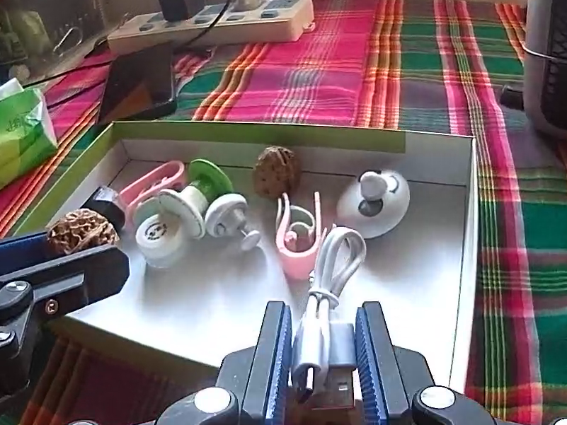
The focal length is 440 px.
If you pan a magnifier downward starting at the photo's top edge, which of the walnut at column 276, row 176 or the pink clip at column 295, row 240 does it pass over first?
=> the walnut
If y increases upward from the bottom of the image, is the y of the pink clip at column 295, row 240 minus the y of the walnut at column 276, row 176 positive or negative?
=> negative
